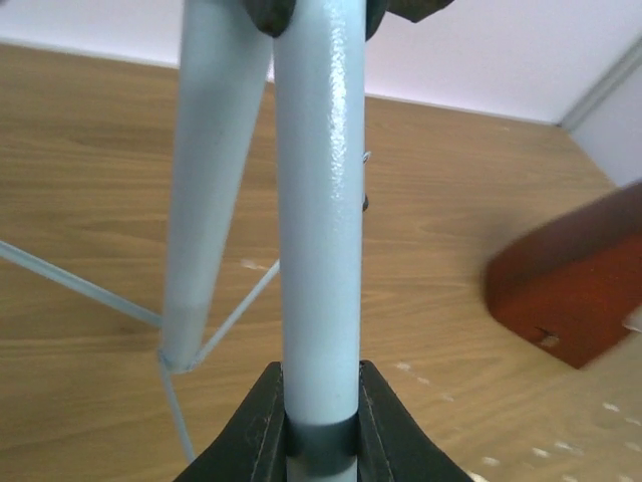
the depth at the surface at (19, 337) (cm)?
22.1 centimetres
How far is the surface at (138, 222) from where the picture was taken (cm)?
29.2 centimetres
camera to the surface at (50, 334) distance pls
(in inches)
8.9 inches
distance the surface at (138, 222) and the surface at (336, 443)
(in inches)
10.7 inches
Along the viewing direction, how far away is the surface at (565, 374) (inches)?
13.7 inches
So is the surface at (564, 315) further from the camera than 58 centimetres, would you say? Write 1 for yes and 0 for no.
0
